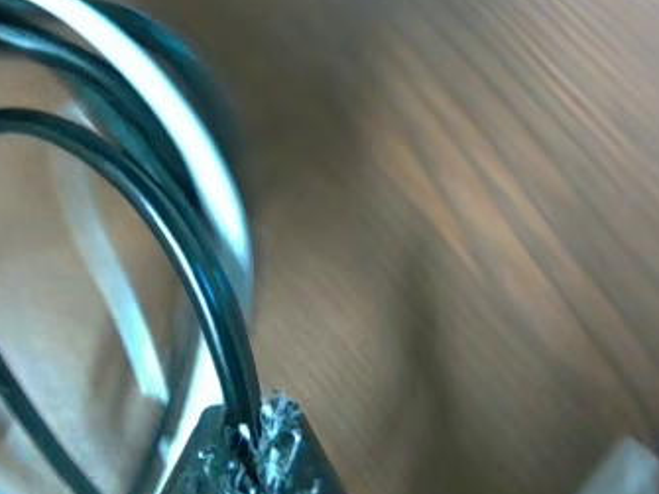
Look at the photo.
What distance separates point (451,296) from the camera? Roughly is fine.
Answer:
23 cm
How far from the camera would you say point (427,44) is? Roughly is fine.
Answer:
27 cm
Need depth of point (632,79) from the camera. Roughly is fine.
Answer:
28 cm
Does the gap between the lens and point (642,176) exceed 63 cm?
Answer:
no
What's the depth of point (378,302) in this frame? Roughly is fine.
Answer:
22 cm
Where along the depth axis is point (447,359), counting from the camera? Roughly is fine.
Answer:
22 cm
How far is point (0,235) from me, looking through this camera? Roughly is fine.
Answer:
21 cm
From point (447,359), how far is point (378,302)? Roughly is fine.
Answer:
3 cm
